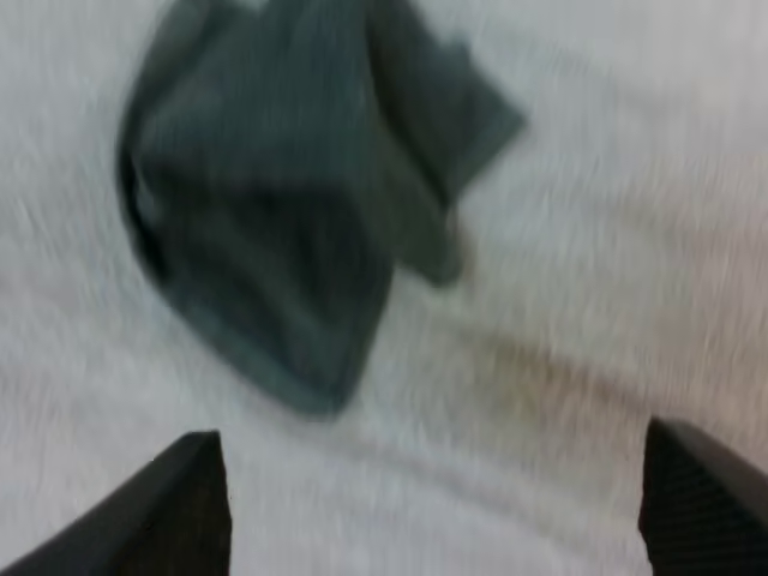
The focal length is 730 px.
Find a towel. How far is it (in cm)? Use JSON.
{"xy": [288, 205], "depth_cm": 27.8}
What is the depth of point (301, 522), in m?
0.27
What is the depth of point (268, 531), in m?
0.27
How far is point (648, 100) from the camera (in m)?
0.28
